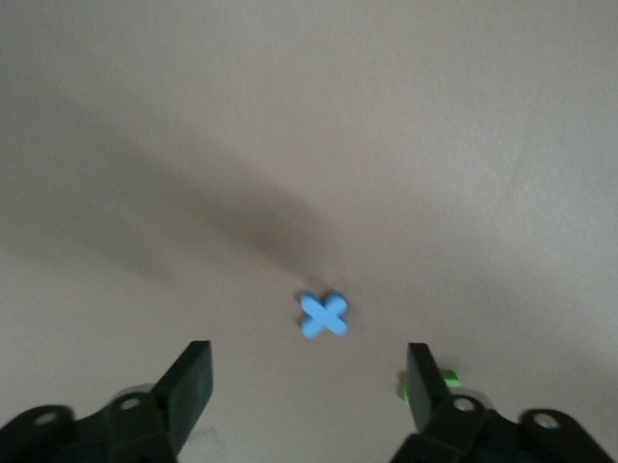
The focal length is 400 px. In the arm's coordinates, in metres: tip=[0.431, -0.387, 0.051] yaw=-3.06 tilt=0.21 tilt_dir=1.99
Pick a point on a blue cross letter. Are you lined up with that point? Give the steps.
Blue cross letter: pixel (323, 314)
Spot straight below the gripper: (307, 304)
Offset right in the image: about 0.008 m
Offset up in the image: about -0.007 m
Image right, in the arm's axes = (cos(yaw), sin(yaw)) = (cos(-3.06), sin(-3.06)) = (-0.997, -0.082)
Image up, in the arm's axes = (-sin(yaw), cos(yaw)) = (0.082, -0.997)
Move = offset right * image right + offset up * image up = 0.008 * (-0.997, -0.082) + (-0.007) * (0.082, -0.997) = (-0.009, 0.006) m
Target = tip + move = (0.431, -0.387) + (-0.009, 0.006) = (0.422, -0.381) m
Distance to move = sqrt((-0.009)^2 + 0.006^2) = 0.011 m
Lined up (within 0.02 m)? 0.011 < 0.02, so yes
